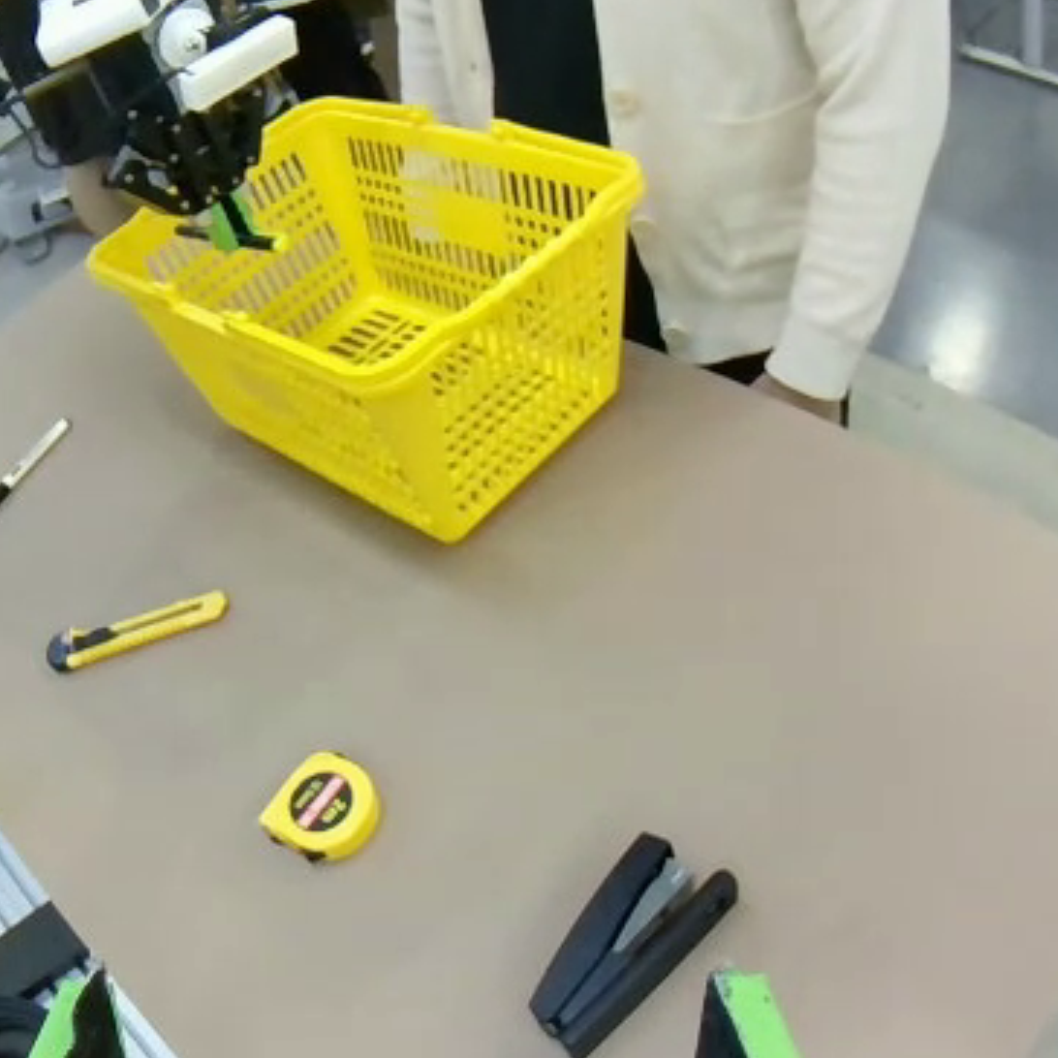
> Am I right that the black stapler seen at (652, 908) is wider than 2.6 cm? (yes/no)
yes
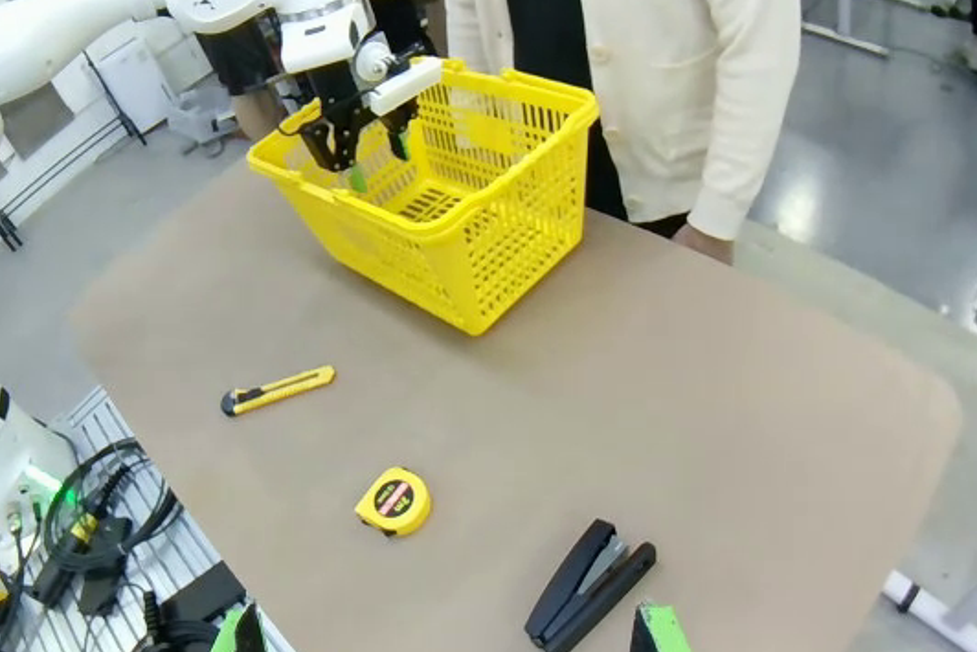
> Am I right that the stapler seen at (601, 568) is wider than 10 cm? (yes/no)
no
